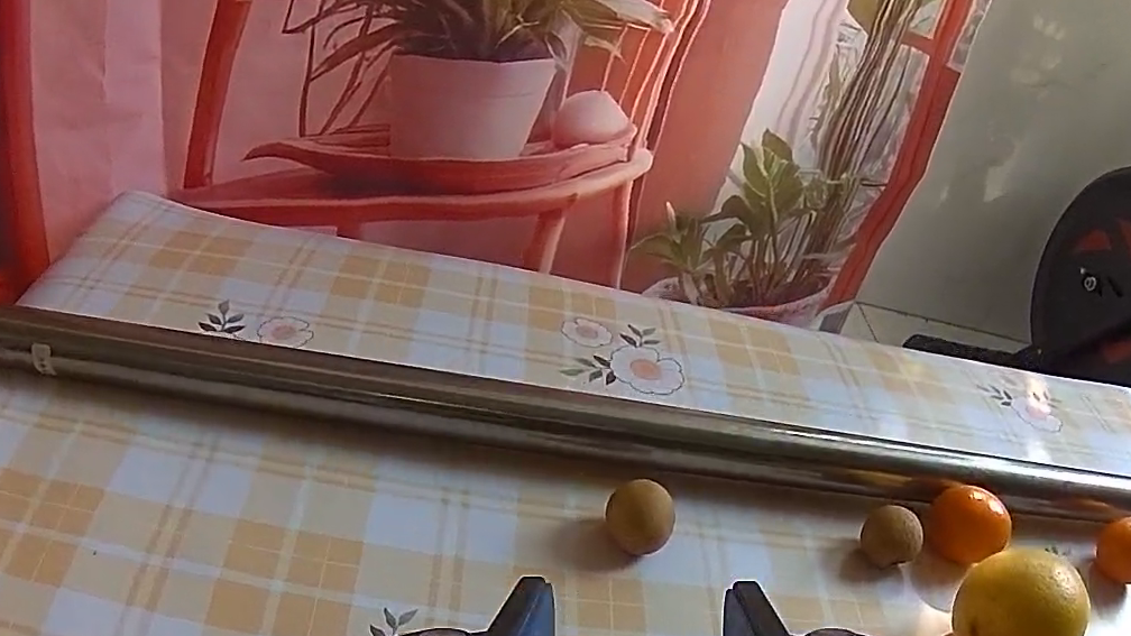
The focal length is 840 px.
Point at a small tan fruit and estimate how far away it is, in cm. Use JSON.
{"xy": [640, 514], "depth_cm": 32.0}
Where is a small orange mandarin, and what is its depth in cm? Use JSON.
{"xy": [971, 524], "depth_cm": 36.0}
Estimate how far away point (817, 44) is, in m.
0.799
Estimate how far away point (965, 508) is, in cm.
36.2
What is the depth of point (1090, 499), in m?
0.406
